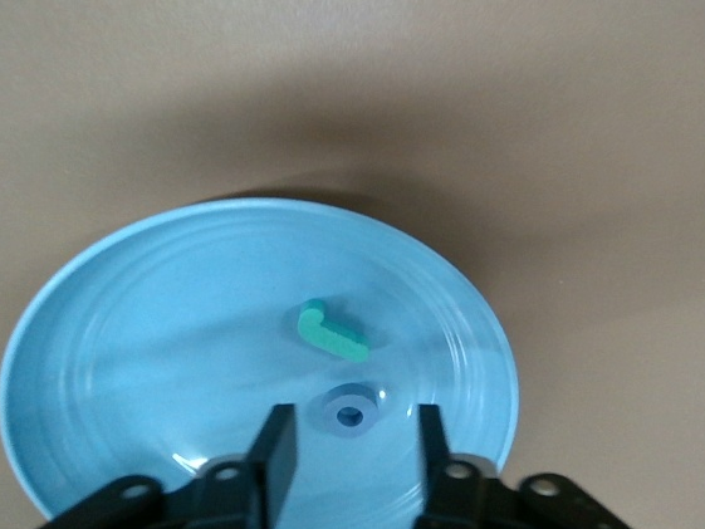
> The blue plate seen at (131, 317): how far above or below the gripper axis, as the wrist camera sees it?
Up by 3.3 cm.
> Ignoring left-right and up-down, how far ahead of the fingers along the tool axis is the blue plate seen at (131, 317)?
~2.4 cm.
> Does the end effector need a leftward or rightward shift to align with the blue plate seen at (131, 317)?
Left.
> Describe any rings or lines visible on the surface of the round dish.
Faint concentric rings run around the dish's glossy surface, near its rim.
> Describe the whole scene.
A glossy blue plate sits on a plain beige-tan surface, with a soft shadow beyond its far edge. On the plate are a small green piece with a bent end and a blue-purple ring-shaped piece with a hole in its middle. Two black gripper fingers reach in from the bottom of the view.
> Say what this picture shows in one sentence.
A black two-fingered gripper is held over a blue plate holding a small bent green piece and a small blue-purple ring.
